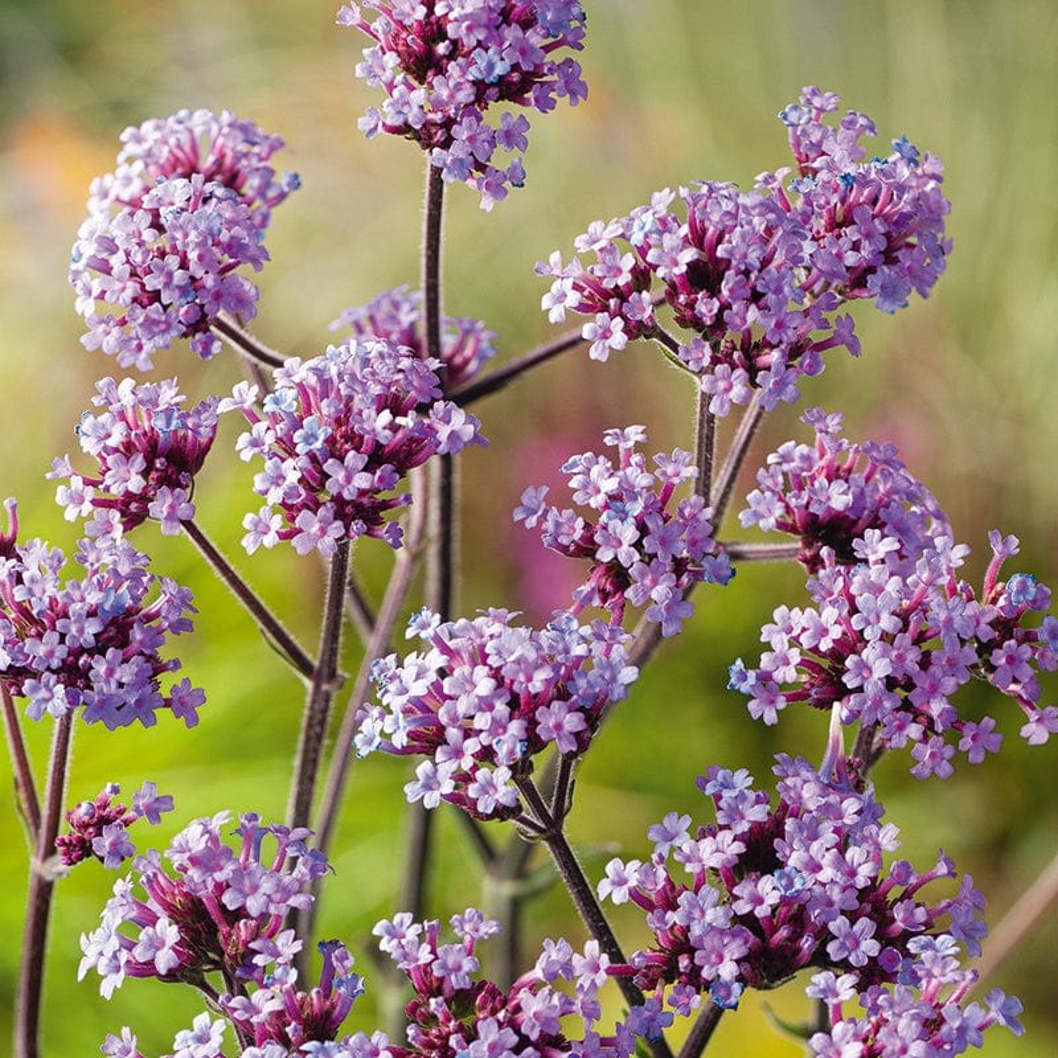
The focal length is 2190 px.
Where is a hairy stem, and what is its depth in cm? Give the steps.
Position in the image: (319, 689)
Opposite edges: (298, 824), (345, 541)
Size in the image = √((345 - 298)² + (824 - 541)²) = 287 px
Real size ≈ 3.6 cm
Distance from the camera = focal length × real size / size in the image = 2190 × 3.6 / 287 = 27.5 cm
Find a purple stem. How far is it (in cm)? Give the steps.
Position in the image: (251, 602)
Opposite edges: (184, 521), (311, 677)
Size in the image = √((311 - 184)² + (677 - 521)²) = 201 px
Real size ≈ 2.5 cm
Distance from the camera = focal length × real size / size in the image = 2190 × 2.5 / 201 = 27.2 cm
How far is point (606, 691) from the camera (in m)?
0.24
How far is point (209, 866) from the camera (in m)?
0.24
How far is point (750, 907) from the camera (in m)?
0.24
